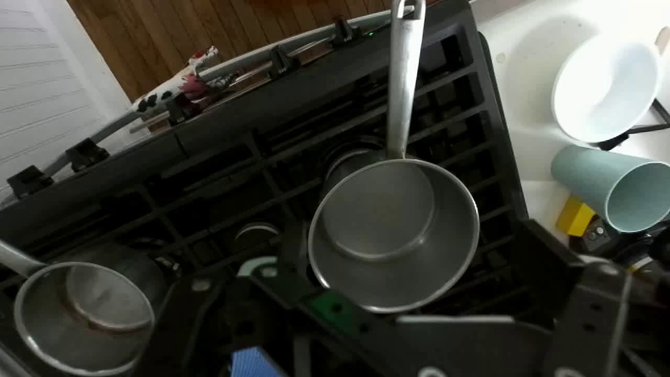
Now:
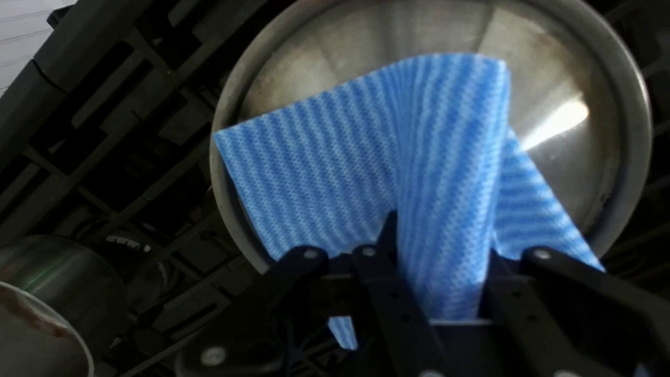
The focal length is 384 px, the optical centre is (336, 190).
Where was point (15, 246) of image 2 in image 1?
[109, 251]
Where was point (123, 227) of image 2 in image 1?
[184, 249]
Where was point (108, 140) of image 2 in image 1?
[204, 189]
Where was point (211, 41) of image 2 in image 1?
[292, 146]
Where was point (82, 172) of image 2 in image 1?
[173, 206]
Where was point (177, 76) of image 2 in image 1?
[266, 162]
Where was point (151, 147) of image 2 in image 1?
[224, 198]
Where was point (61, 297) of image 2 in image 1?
[149, 291]
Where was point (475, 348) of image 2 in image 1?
on the gripper
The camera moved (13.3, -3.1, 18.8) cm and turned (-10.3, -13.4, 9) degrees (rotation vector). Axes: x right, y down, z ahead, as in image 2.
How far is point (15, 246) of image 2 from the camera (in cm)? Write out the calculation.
In image 1: (109, 251)
Lens distortion: small
With the camera's turn undone = (109, 251) rotated by (10.3, 13.4, -9) degrees = (225, 203)
Parallax in x = 225 - 15 = 210 px
Pixels from centre = 225 - 336 = -111 px
Depth = (focal length * move right - pixels from centre * move ahead) / parallax = (384 * 13.3 - (-111) * 18.8) / 210 = (5107.2 - (-2086.8)) / 210 = 7194 / 210 = 34.3 cm
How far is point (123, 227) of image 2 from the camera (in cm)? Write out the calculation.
In image 1: (184, 249)
Lens distortion: small
With the camera's turn undone = (184, 249) rotated by (10.3, 13.4, -9) degrees = (287, 193)
Parallax in x = 287 - 123 = 164 px
Pixels from centre = 287 - 336 = -49 px
Depth = (focal length * move right - pixels from centre * move ahead) / parallax = (384 * 13.3 - (-49) * 18.8) / 164 = (5107.2 - (-921.2)) / 164 = 6028.4 / 164 = 36.8 cm
